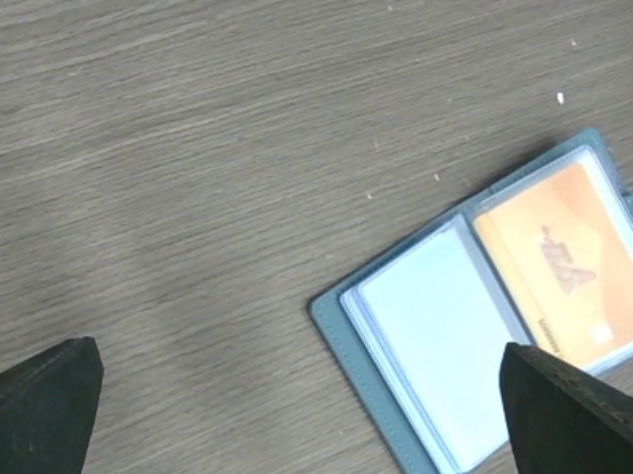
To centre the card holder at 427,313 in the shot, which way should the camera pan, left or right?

Right

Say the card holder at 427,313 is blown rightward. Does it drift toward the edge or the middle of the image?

The edge

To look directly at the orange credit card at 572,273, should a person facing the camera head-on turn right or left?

Left

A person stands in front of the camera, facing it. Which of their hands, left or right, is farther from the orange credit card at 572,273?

Right

